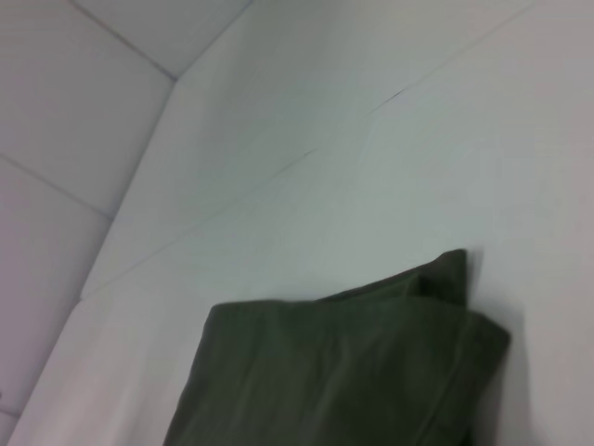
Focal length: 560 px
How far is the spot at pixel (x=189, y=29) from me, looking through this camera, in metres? The depth is 1.154 metres.
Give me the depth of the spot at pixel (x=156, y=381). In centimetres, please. The camera is 55.4 centimetres from the spot at pixel (x=156, y=381).
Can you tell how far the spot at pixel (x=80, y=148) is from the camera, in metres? I'd say 1.078 metres.
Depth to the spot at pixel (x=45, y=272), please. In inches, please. Roughly 38.1 inches.
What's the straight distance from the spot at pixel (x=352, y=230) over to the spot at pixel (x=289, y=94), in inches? It's about 12.6 inches.
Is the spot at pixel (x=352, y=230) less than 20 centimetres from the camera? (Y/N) N
